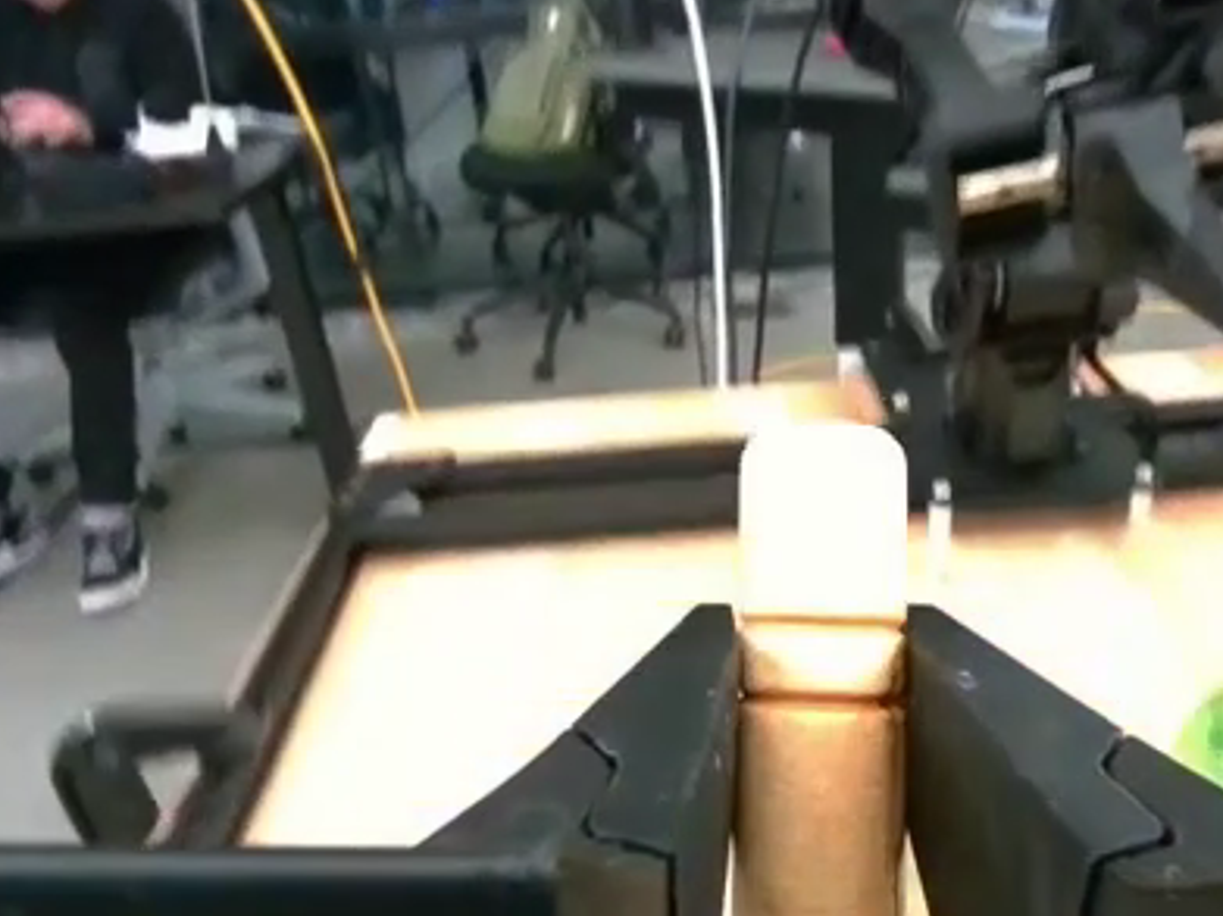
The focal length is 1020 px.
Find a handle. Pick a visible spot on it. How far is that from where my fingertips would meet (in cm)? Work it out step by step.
Where the fingertips would meet: at (810, 649), depth ~ 11.0 cm
Handle: at (126, 733), depth ~ 39.2 cm
Forward = object depth - fingertip depth = 39.2 - 11.0 = 28.2 cm
Right of the fingertips ~ -24.0 cm
Down from the fingertips ~ 8.3 cm
Distance = sqrt(forward**2 + right**2 + down**2) = sqrt(28.2**2 + (-24.0)**2 + 8.3**2) = 37.9 cm
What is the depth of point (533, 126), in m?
2.727
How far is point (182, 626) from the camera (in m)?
1.929
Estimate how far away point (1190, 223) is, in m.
0.298
